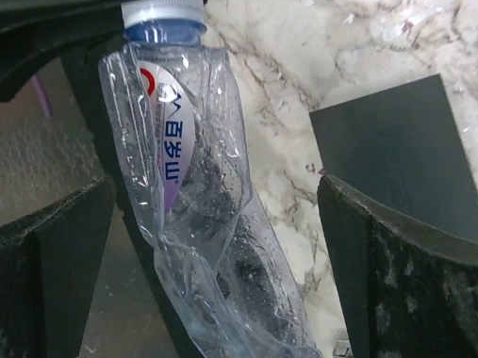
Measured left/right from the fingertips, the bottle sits 1.4 cm to the left.
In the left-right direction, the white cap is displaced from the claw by 1.0 cm to the left.
